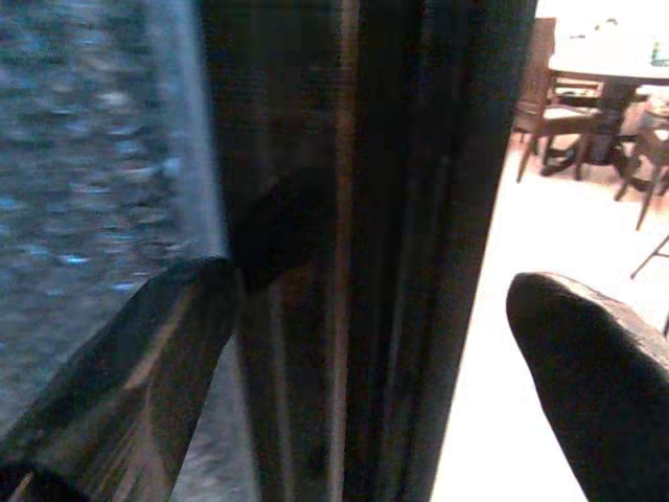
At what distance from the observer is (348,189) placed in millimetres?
100

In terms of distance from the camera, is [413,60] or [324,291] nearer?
[413,60]

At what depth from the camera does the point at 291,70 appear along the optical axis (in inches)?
3.22

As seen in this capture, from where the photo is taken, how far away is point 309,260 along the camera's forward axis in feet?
0.359

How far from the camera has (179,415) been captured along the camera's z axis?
0.068 meters

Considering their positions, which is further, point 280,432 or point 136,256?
point 280,432

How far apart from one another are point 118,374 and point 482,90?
85 mm

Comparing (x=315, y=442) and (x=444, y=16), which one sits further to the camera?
(x=315, y=442)

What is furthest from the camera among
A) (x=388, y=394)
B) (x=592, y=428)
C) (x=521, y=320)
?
(x=388, y=394)

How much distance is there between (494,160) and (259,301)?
0.221 ft

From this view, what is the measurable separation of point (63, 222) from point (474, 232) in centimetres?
9.7

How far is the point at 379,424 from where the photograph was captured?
0.147 metres

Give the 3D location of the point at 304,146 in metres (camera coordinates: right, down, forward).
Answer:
(-0.006, -0.022, 0.092)

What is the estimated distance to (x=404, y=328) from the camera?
0.125 meters

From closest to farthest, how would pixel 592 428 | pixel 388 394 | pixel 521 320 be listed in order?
pixel 592 428
pixel 521 320
pixel 388 394

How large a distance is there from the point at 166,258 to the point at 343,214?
0.151 ft

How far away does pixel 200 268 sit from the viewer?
0.083 metres

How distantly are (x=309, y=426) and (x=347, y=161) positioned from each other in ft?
0.313

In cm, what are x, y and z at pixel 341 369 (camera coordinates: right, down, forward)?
(0.2, 3.9, 13.4)

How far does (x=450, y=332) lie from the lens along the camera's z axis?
4.96 inches

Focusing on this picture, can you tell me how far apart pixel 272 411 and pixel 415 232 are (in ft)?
0.255

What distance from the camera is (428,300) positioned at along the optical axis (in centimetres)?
12.0

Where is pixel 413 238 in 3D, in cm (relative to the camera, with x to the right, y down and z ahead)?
(2.0, -0.2, 10.9)
